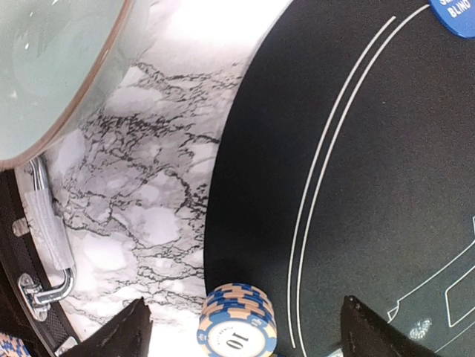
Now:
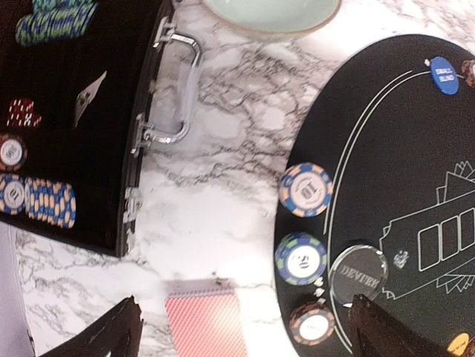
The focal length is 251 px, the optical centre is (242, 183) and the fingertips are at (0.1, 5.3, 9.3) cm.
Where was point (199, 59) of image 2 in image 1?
[38, 178]
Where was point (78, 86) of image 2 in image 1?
out of view
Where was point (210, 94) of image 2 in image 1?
[73, 214]
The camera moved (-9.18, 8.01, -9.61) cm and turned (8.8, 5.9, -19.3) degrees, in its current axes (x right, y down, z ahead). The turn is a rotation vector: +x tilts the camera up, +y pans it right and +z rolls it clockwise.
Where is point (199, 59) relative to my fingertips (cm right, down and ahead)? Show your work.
Match in image 1: (38, 178)
Lens distortion: too large to triangulate
Estimated depth: about 20.3 cm
Right of the camera: about -3.8 cm
Down from the camera: about -11.0 cm
From the fingertips = (right, down, depth) - fingertips = (-3.8, -11.0, 20.3) - (0.1, 5.3, 9.3) = (-3.9, -16.3, 11.0) cm
Would closing now pinch that exact spot? no
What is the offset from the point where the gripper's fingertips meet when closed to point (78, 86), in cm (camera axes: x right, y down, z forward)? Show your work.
Match in image 1: out of view, so can't triangulate
Estimated depth: about 19.6 cm
Right of the camera: about -16.0 cm
Down from the camera: about -9.4 cm
From the fingertips = (right, down, depth) - fingertips = (-16.0, -9.4, 19.6) - (0.1, 5.3, 9.3) = (-16.1, -14.7, 10.3) cm
Would closing now pinch that exact spot? no
